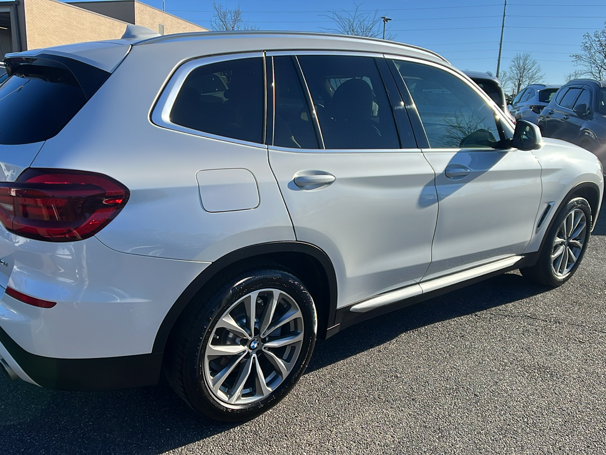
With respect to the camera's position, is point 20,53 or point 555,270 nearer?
point 20,53

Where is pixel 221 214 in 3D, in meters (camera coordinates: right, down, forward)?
(-0.34, -0.06, 2.25)

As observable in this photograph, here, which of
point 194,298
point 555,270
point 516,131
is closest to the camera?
point 194,298

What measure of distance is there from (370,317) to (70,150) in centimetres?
187

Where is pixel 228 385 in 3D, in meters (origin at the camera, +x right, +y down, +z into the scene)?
(-0.37, 0.77, 2.61)

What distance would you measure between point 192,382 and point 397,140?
1739 mm

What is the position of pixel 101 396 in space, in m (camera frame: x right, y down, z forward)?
(-1.06, 0.89, 2.79)

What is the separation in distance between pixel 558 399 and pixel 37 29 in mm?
32495

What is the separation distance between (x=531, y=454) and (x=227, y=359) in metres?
1.47

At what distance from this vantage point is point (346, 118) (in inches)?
116

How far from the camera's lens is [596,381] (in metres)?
3.13

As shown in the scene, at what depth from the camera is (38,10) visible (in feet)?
94.2

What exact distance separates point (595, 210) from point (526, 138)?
1.48 meters

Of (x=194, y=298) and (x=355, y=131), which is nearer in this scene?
(x=194, y=298)

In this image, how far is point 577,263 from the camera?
4.60m

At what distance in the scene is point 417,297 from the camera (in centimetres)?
333

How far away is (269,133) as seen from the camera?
2.56 m

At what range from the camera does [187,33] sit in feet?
8.79

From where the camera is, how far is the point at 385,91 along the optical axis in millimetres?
3131

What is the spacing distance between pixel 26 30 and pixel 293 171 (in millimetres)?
30922

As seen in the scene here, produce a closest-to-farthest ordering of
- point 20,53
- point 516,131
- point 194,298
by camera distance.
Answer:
point 194,298 → point 20,53 → point 516,131

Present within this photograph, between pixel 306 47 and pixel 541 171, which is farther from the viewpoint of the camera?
pixel 541 171

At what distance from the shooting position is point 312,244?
260 centimetres
